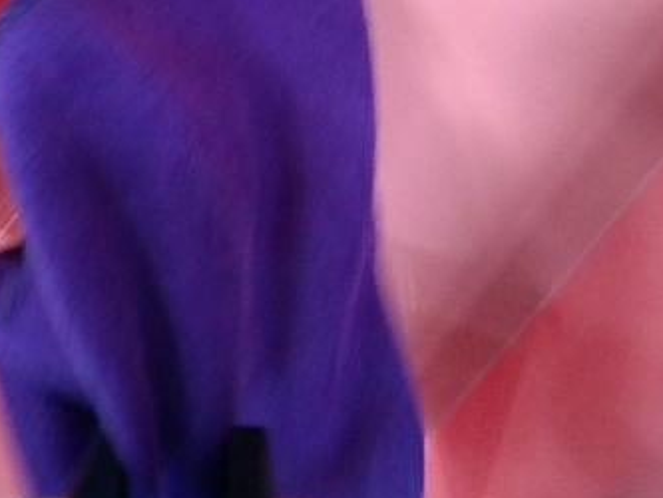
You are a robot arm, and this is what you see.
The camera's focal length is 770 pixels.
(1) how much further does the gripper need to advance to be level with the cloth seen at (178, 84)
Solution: 0.6 cm
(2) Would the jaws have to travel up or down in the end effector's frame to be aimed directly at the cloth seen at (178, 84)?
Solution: up
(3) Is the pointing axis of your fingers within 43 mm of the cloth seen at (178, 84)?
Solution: no
